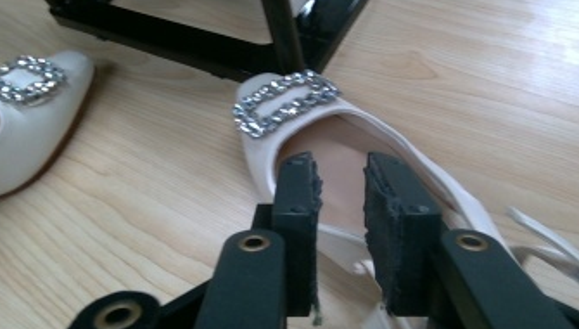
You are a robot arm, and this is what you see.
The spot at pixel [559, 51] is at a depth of 23.4 cm.
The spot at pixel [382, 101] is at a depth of 24.1 cm.
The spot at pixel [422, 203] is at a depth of 7.6 cm.
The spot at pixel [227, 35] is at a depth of 28.5 cm.
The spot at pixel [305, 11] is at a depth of 28.5 cm.
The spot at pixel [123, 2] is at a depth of 35.5 cm.
